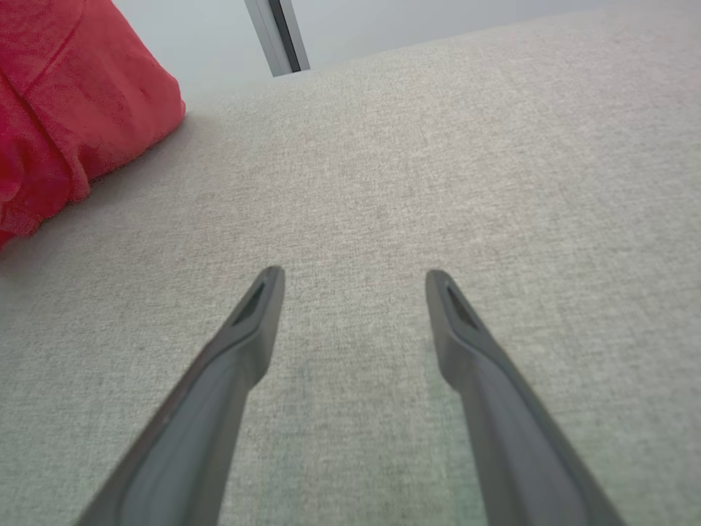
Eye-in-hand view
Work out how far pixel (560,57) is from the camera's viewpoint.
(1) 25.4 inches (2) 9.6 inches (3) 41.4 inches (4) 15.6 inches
2
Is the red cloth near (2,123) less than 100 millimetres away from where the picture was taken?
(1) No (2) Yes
1
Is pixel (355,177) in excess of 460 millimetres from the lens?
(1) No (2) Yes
1
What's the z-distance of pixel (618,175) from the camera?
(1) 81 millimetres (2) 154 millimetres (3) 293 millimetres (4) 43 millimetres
2
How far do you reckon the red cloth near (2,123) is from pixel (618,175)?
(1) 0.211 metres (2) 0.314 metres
2
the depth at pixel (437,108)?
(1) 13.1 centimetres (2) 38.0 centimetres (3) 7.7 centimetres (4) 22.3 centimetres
4
